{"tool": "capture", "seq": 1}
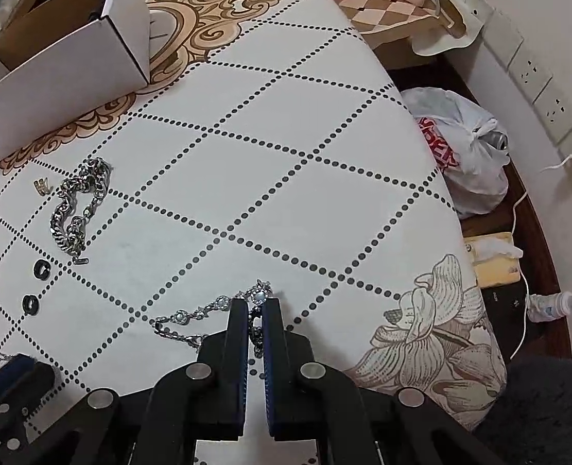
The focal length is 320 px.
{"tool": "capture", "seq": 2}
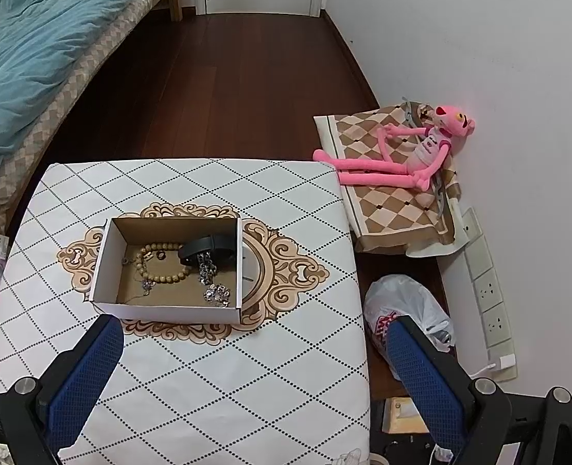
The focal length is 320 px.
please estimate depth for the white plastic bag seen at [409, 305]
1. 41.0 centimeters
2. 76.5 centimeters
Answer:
2
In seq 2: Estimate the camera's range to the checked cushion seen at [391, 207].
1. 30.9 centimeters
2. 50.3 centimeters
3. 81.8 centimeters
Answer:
3
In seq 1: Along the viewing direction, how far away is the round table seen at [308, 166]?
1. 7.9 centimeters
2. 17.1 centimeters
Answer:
2
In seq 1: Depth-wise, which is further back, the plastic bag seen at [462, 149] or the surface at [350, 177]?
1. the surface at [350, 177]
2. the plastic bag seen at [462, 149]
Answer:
2
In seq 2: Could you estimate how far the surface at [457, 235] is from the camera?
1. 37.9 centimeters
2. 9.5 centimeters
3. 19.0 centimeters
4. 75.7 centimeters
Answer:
4
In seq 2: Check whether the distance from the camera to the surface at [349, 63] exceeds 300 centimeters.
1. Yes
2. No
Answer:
2
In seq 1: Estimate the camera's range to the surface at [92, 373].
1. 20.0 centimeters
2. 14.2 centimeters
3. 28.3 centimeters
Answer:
2
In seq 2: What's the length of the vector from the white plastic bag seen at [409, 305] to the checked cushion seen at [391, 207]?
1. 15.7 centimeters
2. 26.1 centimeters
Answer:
2
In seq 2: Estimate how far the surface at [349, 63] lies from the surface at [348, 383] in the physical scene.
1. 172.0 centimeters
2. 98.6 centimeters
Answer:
1
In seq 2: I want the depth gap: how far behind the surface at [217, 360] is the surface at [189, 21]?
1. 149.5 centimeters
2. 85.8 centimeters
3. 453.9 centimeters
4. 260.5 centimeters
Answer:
1
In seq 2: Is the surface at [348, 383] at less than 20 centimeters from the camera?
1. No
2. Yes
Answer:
1
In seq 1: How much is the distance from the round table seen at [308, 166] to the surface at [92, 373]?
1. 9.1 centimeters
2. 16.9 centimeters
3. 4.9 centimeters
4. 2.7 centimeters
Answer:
2
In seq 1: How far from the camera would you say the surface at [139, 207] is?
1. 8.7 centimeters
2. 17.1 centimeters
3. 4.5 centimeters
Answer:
2
